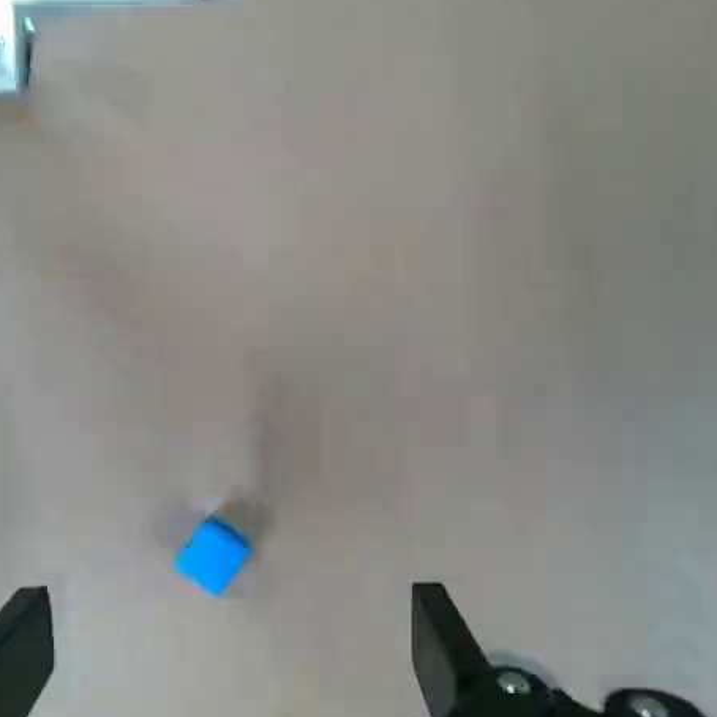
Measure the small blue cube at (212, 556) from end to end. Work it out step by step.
Actual size ≈ 2.3 cm
Edge pixels: (195, 580), (233, 528)
Apparent size = sqrt((233 - 195)^2 + (580 - 528)^2) = 64 px
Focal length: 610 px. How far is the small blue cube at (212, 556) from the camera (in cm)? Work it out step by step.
Distance = focal length * actual size / apparent size = 610 * 2.3 / 64 = 21.9 cm
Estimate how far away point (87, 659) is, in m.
0.234
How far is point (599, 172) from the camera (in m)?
0.249
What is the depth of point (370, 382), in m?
0.243
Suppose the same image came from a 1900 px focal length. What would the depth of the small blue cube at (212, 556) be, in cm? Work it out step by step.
Distance = focal length * actual size / apparent size = 1900 * 2.3 / 64 = 68.3 cm
